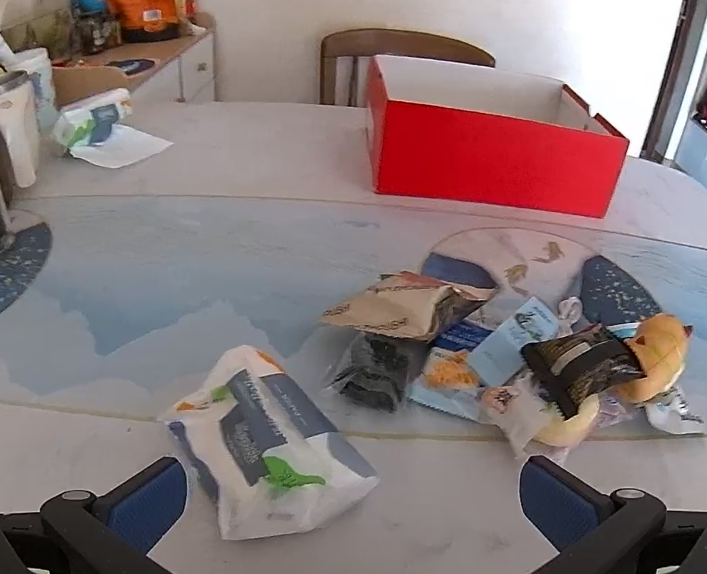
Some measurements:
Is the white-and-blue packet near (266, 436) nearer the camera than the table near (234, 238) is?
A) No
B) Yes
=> B
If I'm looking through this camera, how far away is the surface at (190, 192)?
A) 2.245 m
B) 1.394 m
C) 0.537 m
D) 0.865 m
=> C
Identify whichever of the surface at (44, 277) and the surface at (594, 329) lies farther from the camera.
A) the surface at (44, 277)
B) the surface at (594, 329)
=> A
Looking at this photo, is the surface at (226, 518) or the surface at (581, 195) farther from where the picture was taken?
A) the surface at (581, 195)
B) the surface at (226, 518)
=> A
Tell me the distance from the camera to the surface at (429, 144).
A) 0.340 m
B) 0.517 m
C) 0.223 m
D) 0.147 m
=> B
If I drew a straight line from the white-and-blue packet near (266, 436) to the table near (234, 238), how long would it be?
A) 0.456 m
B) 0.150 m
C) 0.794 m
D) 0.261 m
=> D
